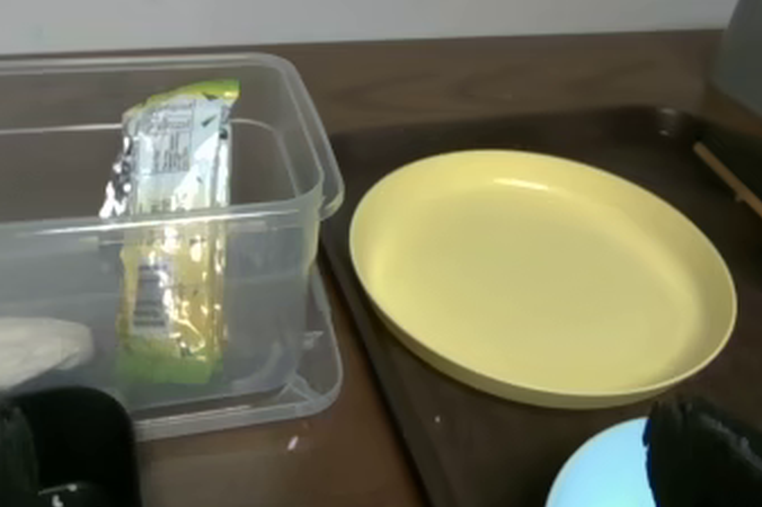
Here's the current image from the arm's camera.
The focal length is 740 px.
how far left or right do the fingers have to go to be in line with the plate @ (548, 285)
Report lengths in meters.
Right: 0.106 m
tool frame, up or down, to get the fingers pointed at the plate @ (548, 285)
Down
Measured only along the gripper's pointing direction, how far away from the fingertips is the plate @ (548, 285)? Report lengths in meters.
0.233 m
